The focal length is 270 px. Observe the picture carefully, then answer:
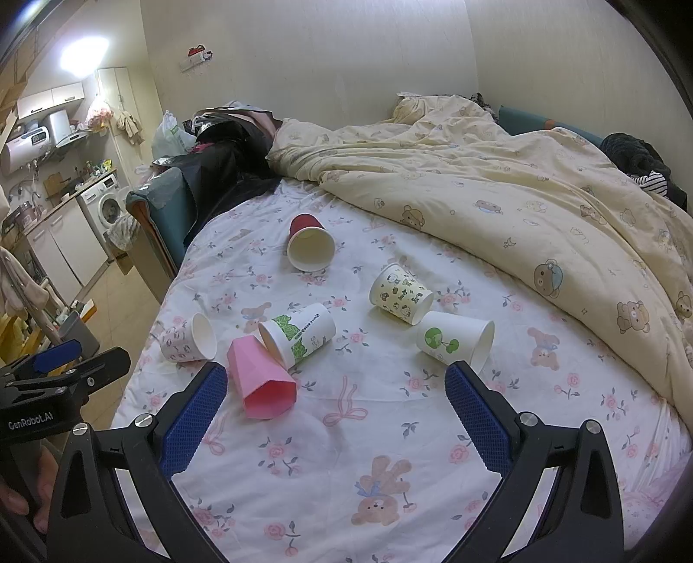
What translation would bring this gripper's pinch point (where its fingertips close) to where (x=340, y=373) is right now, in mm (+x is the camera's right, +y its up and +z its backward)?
(4, -68, -189)

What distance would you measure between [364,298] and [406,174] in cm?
32.7

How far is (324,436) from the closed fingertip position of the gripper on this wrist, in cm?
18.0

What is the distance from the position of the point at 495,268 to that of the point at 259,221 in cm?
55.6

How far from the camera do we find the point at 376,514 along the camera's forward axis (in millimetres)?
180

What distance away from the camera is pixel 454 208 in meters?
0.430

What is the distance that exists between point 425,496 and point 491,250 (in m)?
0.362

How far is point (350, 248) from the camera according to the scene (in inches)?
20.83

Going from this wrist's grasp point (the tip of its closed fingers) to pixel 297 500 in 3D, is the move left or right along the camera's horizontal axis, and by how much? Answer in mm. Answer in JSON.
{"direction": "left", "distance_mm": 39}

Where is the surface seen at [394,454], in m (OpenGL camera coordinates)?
(0.060, -0.170, -0.229)

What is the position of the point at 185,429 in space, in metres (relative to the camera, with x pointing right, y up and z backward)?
(-0.054, -0.050, -0.074)

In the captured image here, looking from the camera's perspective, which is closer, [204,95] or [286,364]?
[286,364]

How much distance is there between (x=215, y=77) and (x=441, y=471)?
1898 millimetres

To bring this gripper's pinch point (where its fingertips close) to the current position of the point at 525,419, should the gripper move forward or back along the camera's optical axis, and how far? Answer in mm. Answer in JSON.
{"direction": "back", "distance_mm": 65}

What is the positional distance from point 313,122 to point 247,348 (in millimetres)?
1496

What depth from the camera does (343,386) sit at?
0.303 meters

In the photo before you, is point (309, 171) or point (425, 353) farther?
point (309, 171)

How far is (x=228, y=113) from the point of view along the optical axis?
3.407ft

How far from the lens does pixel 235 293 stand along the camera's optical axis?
45.8cm

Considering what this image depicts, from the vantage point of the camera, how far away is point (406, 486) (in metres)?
0.199

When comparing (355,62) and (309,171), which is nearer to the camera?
(309,171)

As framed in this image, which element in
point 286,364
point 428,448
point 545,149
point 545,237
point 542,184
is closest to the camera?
point 428,448

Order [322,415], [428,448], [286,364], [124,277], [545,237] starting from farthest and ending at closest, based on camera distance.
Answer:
[124,277], [545,237], [286,364], [322,415], [428,448]

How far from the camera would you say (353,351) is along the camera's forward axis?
13.41 inches

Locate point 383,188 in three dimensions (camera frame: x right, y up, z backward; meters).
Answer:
(0.106, 0.222, -0.559)

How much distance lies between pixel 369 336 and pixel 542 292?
0.273 meters

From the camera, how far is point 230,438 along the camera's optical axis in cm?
26.0
